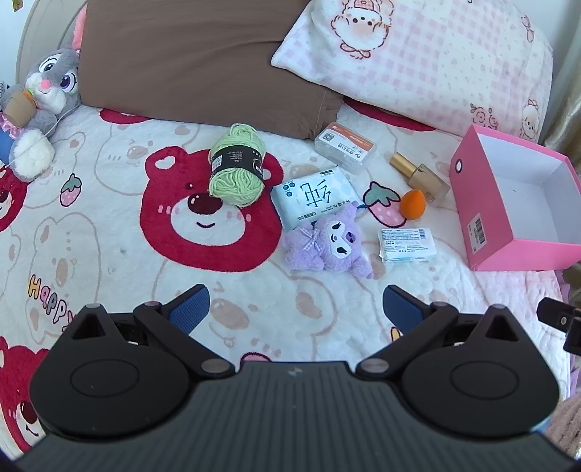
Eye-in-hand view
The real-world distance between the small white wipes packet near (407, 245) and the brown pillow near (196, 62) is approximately 18in.
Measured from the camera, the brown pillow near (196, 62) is 16in away.
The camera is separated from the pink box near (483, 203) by 13in.
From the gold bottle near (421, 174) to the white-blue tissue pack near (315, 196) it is 7in.
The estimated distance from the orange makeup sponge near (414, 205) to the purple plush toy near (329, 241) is 6in.
